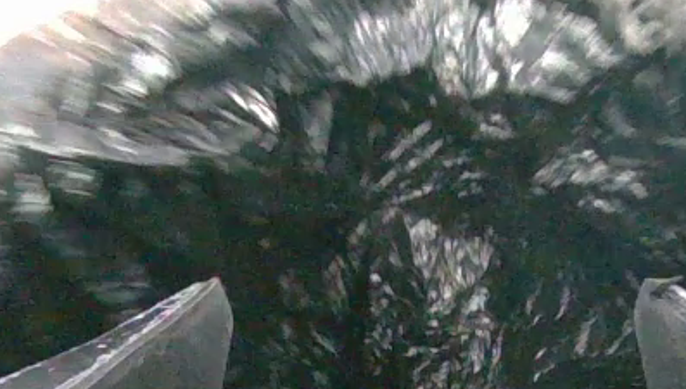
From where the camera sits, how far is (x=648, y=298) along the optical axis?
0.137 metres

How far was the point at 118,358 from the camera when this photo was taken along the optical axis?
10.5 centimetres

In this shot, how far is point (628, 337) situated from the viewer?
7.20 inches

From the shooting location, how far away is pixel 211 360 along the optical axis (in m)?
0.143

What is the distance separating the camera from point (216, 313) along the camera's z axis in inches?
5.77

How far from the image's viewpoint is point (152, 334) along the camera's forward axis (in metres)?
0.117

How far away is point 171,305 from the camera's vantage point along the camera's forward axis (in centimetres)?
13.2
